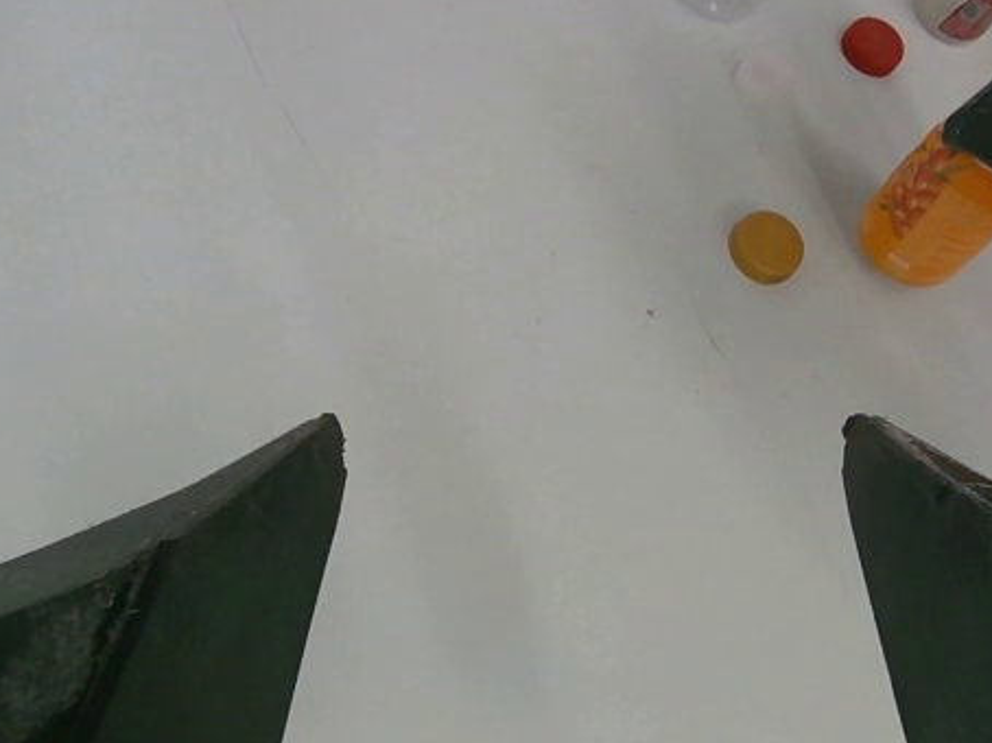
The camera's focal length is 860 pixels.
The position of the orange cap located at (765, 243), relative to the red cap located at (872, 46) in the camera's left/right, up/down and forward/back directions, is 0.085 meters to the left, 0.135 meters down and 0.083 meters back.
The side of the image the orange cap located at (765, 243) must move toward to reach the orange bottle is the right.
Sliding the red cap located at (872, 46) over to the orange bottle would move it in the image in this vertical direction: down.
